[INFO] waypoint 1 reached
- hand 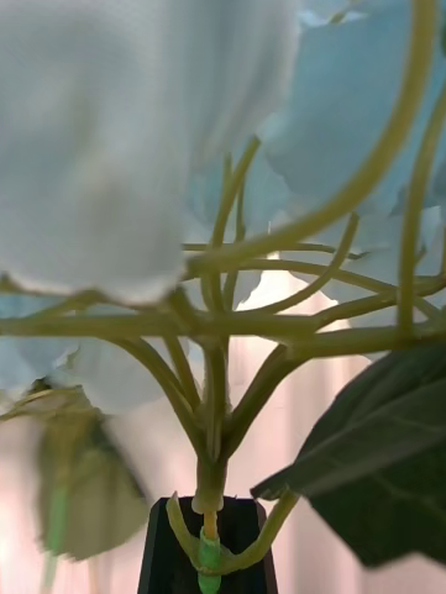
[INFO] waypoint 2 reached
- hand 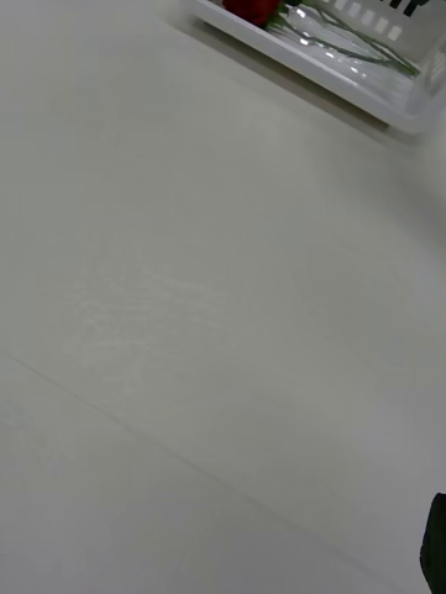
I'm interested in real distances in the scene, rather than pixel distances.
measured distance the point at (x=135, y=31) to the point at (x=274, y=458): 51 cm
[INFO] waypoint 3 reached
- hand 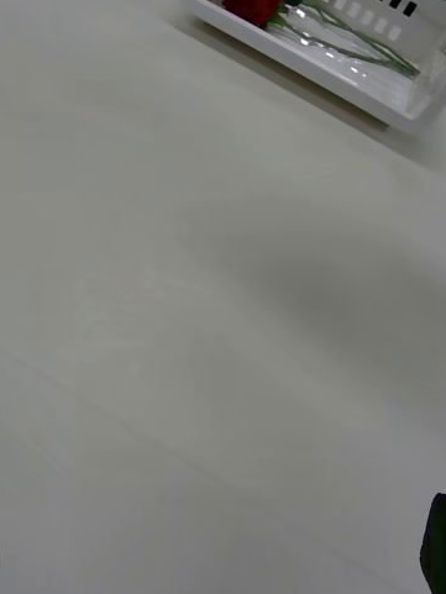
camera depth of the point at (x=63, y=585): 26 cm
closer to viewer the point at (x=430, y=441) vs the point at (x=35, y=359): the point at (x=35, y=359)
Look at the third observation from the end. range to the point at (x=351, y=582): 33 cm
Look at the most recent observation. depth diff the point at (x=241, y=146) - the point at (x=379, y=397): 12 cm
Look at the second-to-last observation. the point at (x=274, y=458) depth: 34 cm
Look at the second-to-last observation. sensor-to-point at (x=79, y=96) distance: 47 cm
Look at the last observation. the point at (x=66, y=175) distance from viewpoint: 41 cm
